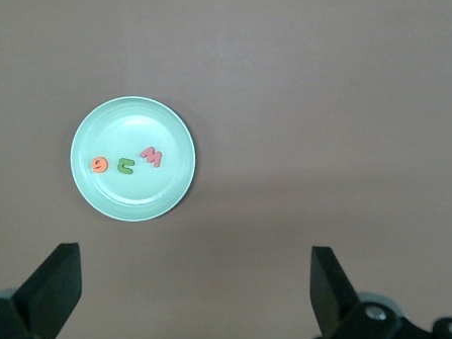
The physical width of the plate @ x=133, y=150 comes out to 20.0 centimeters.
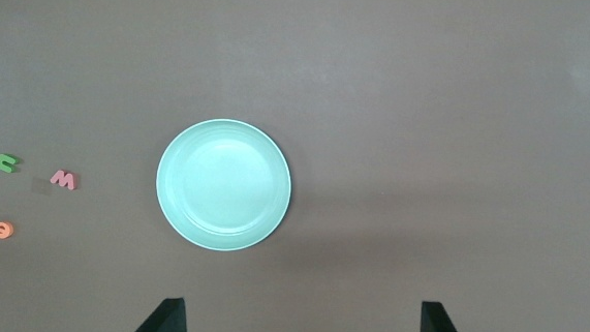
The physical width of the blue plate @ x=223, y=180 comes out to 20.0 centimeters.
